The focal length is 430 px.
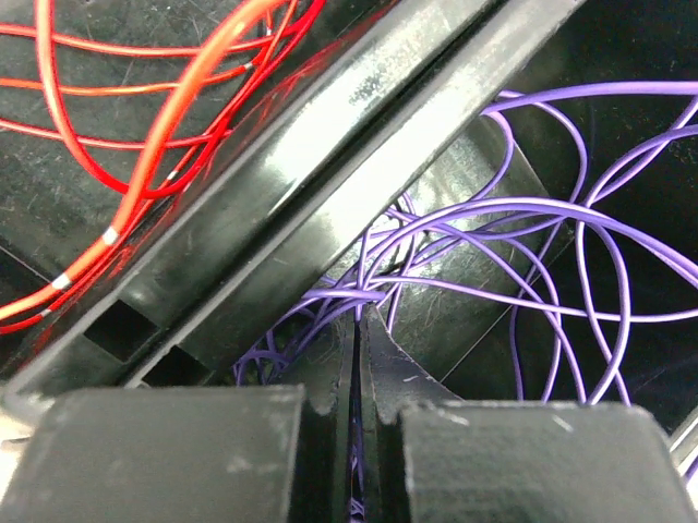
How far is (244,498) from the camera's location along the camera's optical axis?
0.029m

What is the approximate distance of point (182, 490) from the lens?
30 mm

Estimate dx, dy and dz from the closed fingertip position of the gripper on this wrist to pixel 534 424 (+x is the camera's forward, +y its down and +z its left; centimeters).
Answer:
(-11.7, -0.7, -1.3)

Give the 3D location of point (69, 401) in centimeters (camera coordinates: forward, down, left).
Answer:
(3.5, 1.1, 2.3)

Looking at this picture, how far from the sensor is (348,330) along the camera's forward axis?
0.117m

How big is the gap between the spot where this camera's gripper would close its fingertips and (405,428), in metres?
0.117

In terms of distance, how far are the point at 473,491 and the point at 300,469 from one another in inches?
0.62

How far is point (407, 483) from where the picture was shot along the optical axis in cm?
3.1

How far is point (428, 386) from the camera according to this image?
0.082 meters

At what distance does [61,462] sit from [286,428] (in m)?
0.017

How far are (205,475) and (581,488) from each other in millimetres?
27

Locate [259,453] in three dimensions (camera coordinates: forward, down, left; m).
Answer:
(0.031, 0.014, 0.007)

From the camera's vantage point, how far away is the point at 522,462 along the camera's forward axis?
30mm

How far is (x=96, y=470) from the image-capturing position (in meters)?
0.031

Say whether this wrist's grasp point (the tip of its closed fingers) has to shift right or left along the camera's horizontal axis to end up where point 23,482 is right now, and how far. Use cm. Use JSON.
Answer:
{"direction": "left", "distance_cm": 2.5}

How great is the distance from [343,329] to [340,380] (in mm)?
34

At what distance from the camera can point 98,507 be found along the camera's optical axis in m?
0.029

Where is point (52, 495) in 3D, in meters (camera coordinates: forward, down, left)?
(0.030, 0.016, 0.021)

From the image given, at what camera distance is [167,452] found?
3.1 cm
